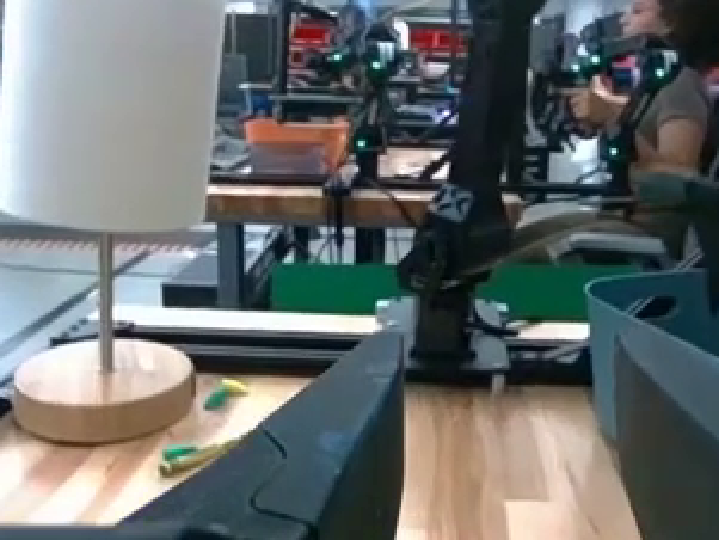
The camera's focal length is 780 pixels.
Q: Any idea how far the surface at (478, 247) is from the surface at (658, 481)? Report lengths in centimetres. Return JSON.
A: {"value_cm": 61.7}
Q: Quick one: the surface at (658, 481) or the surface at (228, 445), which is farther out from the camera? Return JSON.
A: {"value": "surface at (228, 445)"}
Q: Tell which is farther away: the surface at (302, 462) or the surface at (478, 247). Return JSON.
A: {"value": "surface at (478, 247)"}
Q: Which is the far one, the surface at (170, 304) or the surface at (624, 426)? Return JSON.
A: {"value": "surface at (170, 304)"}
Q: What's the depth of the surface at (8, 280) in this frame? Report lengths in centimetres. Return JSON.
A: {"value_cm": 395.4}
